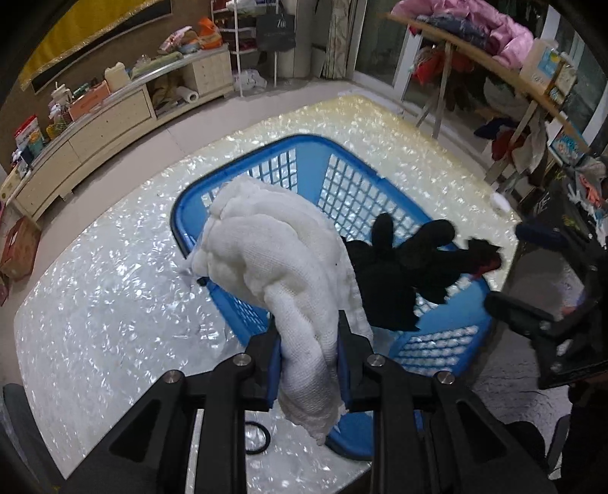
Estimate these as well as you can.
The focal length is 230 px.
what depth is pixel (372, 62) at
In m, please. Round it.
About 1.4 m.
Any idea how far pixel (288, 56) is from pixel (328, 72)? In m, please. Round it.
About 0.4 m.
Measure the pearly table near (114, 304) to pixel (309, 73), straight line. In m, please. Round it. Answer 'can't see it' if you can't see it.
About 2.1 m.
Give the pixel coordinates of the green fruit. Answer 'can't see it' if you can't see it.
can't see it
